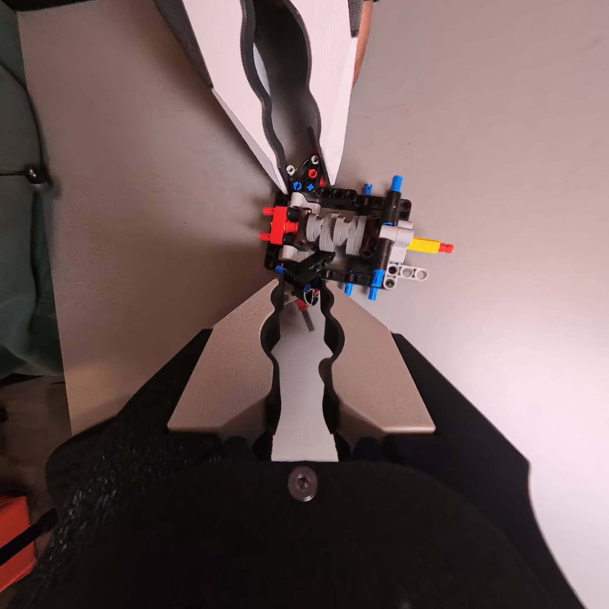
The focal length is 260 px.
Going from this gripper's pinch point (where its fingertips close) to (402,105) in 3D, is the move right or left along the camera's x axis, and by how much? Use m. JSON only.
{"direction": "right", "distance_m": 0.061}

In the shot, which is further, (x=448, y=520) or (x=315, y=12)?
(x=315, y=12)

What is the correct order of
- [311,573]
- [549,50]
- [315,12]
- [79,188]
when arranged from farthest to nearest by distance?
1. [79,188]
2. [549,50]
3. [315,12]
4. [311,573]

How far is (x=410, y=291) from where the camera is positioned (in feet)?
0.546

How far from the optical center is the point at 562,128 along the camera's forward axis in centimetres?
13.8

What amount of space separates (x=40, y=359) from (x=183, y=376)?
0.329 meters

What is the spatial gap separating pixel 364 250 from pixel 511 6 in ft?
0.510

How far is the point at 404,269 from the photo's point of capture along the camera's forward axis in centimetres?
15.0

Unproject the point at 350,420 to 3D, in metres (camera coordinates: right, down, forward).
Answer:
(0.013, 0.031, 0.069)

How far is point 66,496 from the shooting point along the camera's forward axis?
23.9 cm

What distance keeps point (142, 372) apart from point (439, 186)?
275 mm

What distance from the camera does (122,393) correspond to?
0.239 metres

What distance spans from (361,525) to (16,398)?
222.4 centimetres

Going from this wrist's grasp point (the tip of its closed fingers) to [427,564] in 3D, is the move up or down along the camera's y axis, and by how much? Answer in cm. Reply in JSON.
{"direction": "down", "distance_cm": 5.5}

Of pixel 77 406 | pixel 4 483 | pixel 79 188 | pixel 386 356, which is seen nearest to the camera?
pixel 386 356

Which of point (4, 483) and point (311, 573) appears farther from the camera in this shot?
point (4, 483)

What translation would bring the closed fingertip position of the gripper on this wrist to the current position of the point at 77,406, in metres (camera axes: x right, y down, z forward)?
(-0.227, 0.116, 0.103)

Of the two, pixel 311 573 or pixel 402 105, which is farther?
pixel 402 105

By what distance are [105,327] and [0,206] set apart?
4.92 inches

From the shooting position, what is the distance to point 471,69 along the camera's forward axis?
0.483 ft

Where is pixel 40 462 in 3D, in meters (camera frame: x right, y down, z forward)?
(-1.480, 0.887, 1.434)

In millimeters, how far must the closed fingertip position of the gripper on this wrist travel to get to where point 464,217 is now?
104

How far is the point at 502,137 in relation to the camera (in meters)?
0.146

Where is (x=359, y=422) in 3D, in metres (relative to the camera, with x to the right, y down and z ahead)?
(0.014, 0.031, 0.067)

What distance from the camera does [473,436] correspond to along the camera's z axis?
6.2 centimetres

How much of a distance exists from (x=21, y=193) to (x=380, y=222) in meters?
0.305

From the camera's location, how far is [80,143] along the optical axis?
0.751ft
